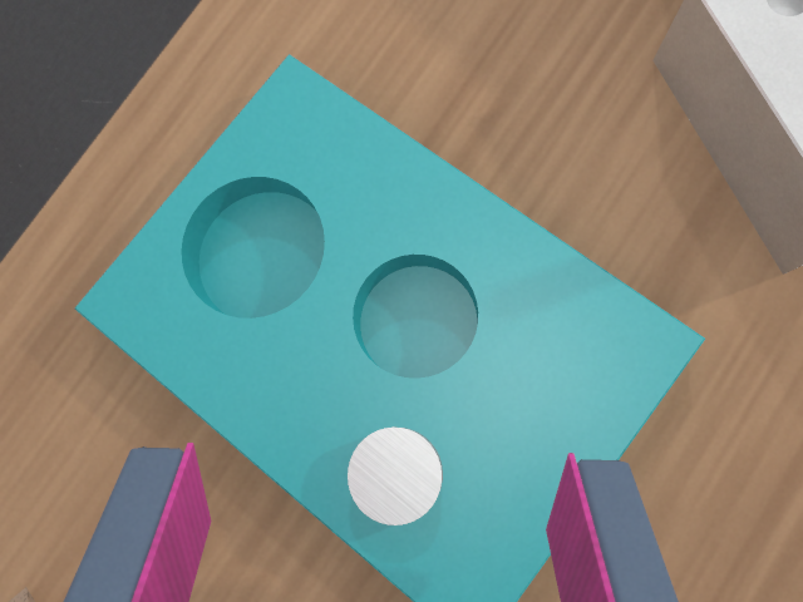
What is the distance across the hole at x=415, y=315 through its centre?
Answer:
around 3.1 cm
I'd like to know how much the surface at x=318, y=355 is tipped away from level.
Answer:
around 0°
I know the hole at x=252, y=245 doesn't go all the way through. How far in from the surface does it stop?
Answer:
around 1.1 cm
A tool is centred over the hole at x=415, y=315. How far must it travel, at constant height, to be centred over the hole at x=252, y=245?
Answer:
around 4.6 cm
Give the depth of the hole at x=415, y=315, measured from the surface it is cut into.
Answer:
around 1.2 cm
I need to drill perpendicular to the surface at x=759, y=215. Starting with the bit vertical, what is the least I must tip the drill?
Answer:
around 90°
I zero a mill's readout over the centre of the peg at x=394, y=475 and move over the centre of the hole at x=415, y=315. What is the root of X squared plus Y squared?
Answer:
around 3.8 cm
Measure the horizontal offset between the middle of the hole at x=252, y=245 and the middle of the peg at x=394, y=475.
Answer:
around 6.8 cm
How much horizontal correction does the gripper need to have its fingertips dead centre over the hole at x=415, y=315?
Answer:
around 3.9 cm
